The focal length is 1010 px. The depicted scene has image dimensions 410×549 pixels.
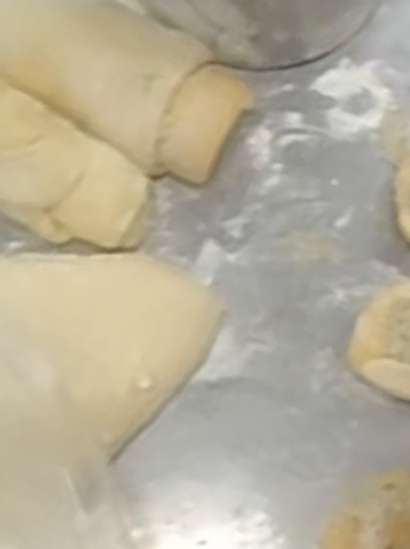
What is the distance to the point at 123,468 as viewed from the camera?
44.1 centimetres

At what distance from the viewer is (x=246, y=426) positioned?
18.03 inches

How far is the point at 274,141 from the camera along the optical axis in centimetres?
50.9

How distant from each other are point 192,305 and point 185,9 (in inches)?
5.80

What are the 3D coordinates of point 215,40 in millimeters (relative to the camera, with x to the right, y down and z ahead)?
(5, -117, 503)

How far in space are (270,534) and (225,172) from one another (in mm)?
169

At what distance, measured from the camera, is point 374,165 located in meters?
0.498

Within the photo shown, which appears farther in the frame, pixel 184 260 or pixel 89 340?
pixel 184 260

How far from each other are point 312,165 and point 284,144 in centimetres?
1.8

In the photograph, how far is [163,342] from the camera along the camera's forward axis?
0.449m

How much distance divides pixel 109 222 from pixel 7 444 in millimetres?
161

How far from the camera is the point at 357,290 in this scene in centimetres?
47.9

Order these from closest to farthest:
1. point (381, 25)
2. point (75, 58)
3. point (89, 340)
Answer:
point (89, 340), point (75, 58), point (381, 25)

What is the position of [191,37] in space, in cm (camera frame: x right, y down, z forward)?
(-0.8, -12.0, 50.6)

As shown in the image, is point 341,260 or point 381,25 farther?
point 381,25

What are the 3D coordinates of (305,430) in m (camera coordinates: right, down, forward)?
(0.045, 0.068, 0.459)

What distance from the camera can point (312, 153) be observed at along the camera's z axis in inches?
19.90

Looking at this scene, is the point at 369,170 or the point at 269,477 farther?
the point at 369,170

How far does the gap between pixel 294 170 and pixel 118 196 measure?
0.302ft

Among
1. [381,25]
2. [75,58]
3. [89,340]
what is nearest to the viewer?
[89,340]

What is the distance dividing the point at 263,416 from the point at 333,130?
14.9 centimetres

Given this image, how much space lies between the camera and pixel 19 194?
1.536 feet

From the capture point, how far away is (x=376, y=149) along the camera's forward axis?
1.649 feet
